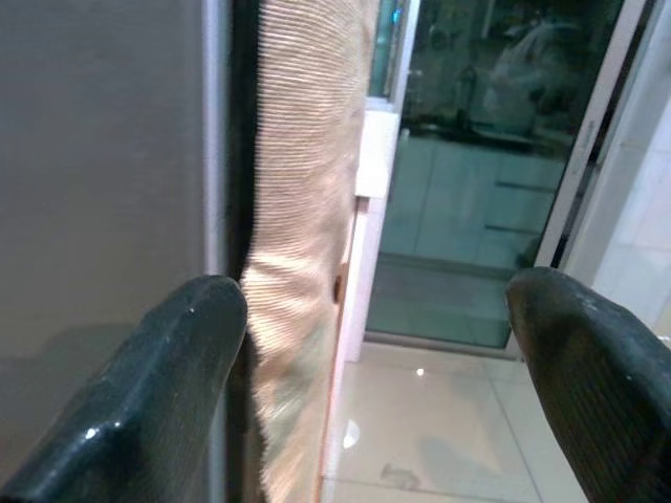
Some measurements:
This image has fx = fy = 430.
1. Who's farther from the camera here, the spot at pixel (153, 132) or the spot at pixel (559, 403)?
spot at pixel (153, 132)
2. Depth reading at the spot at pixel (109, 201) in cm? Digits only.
15.0
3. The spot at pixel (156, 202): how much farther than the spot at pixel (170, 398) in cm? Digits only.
8.6
